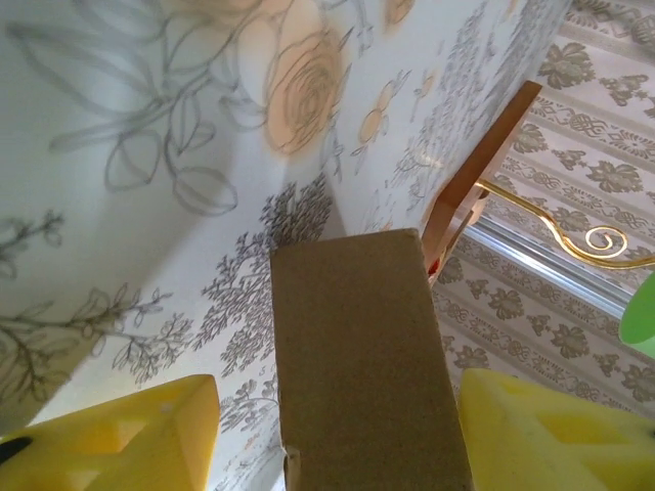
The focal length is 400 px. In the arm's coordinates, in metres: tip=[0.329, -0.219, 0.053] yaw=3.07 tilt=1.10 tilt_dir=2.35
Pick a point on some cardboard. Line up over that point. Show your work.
Cardboard: pixel (369, 421)
Spot straight below the gripper: (338, 391)
Error right in the image ≈ -0.002 m
Error up in the image ≈ 0.002 m
Image right, in the arm's axes = (cos(yaw), sin(yaw)) = (cos(3.07), sin(3.07)) = (-0.997, 0.072)
Image up, in the arm's axes = (-sin(yaw), cos(yaw)) = (-0.072, -0.997)
Move = error right × image right + error up × image up = -0.002 × (-0.997, 0.072) + 0.002 × (-0.072, -0.997) = (0.002, -0.002) m
Target = tip + move = (0.329, -0.219) + (0.002, -0.002) = (0.331, -0.221) m
Distance to move = √(0.002² + (-0.002)²) = 0.003 m
Already lined up (within 0.02 m)? 0.003 < 0.02, so yes
